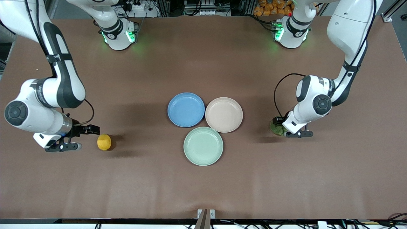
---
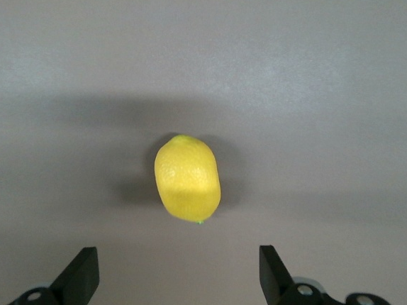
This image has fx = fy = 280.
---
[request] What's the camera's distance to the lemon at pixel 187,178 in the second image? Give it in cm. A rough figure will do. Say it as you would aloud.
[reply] twenty-five centimetres
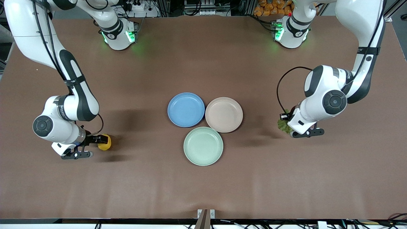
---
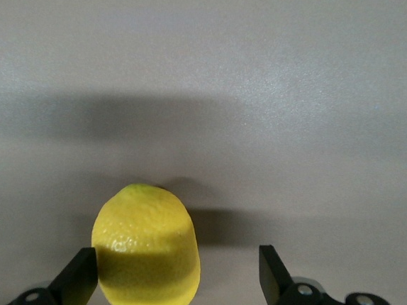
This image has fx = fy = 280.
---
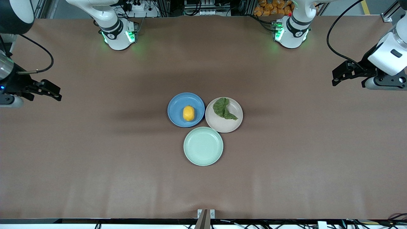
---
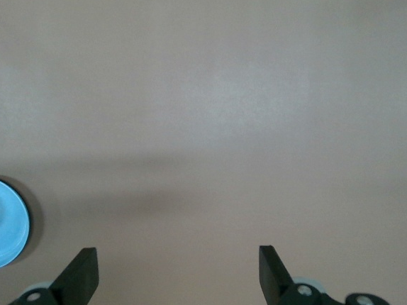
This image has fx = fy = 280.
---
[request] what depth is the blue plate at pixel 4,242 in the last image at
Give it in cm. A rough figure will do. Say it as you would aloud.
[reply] fifty-seven centimetres
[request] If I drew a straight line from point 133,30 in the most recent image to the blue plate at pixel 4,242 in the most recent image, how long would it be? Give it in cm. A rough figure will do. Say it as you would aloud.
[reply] fifty-two centimetres
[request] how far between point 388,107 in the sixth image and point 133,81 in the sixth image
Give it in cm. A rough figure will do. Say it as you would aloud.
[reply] fifty-three centimetres
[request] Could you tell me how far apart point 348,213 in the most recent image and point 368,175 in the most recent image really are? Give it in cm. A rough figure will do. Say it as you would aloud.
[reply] nine centimetres
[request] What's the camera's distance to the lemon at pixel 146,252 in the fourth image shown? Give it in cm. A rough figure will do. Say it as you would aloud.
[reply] fourteen centimetres
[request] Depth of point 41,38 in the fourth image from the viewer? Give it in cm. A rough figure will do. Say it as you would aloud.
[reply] eighteen centimetres
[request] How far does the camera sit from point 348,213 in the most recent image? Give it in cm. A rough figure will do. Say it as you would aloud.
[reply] sixty centimetres
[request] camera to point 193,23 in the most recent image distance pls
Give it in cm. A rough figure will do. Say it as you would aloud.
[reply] fifty-five centimetres
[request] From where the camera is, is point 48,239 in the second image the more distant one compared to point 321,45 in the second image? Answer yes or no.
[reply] yes
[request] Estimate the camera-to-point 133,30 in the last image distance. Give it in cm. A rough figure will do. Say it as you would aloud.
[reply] fifty-four centimetres
